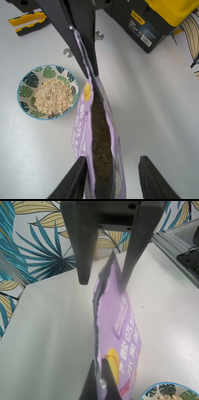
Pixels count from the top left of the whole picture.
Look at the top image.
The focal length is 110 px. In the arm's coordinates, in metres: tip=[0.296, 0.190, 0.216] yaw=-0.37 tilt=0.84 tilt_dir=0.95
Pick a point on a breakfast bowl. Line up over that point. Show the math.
Breakfast bowl: at (28, 81)
Where the gripper would land: (92, 147)
Error right in the image ≈ -0.154 m
Error up in the image ≈ 0.131 m
Image right, in the arm's axes = (cos(yaw), sin(yaw)) = (cos(-0.37), sin(-0.37)) = (0.932, -0.362)
Image up, in the arm's axes = (-sin(yaw), cos(yaw)) = (0.362, 0.932)
Move = error right * image right + error up * image up = -0.154 * (0.932, -0.362) + 0.131 * (0.362, 0.932) = (-0.096, 0.178) m
Goal = tip + move = (0.296, 0.190) + (-0.096, 0.178) = (0.200, 0.368) m
Length of the move = sqrt((-0.096)^2 + 0.178^2) = 0.202 m
Already lined up (within 0.02 m)? 0.202 >= 0.02, so no
